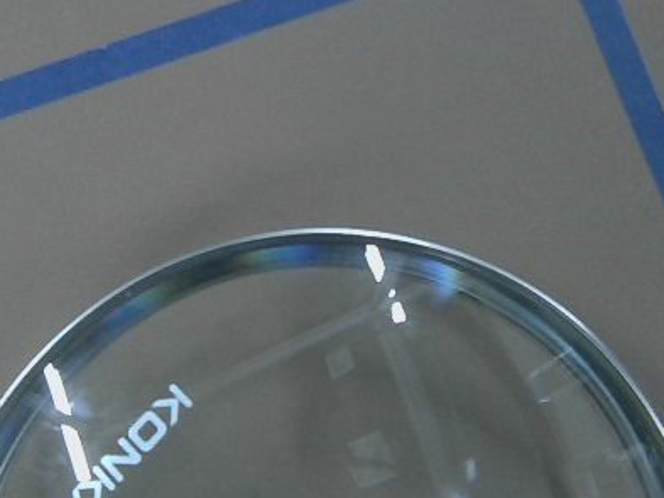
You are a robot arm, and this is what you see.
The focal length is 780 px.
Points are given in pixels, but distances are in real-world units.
As the crow flies, the point at 205,73 to the point at 267,135 is 2.4 centimeters.
The segment joining the point at 112,125 and the point at 431,426 has a length of 11.5 centimeters.
The distance from the camera to the point at 205,73 is 21.0 centimeters.
Along the camera's viewing axis, the point at 431,426 is 20.1 centimeters out.
